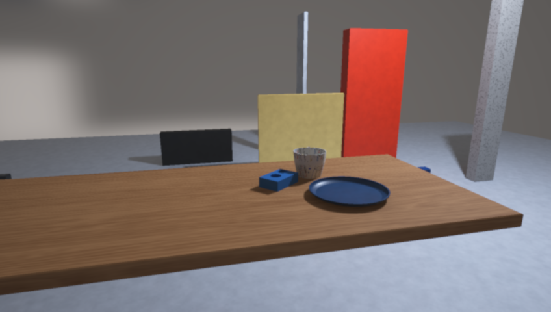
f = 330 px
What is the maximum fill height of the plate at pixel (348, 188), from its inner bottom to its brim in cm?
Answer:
1.2 cm
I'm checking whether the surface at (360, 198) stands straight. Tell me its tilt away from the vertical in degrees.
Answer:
90°
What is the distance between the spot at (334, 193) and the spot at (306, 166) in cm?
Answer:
13.2 cm
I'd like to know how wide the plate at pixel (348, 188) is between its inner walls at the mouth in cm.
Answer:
18.0 cm
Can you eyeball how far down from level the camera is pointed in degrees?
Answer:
15°
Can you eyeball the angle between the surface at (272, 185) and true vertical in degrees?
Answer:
0°
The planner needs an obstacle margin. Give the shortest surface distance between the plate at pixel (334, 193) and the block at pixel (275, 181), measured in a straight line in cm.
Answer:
5.4 cm
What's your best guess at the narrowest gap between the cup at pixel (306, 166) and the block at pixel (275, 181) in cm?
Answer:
2.7 cm
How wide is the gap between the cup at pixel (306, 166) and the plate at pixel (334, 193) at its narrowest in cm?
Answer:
4.0 cm
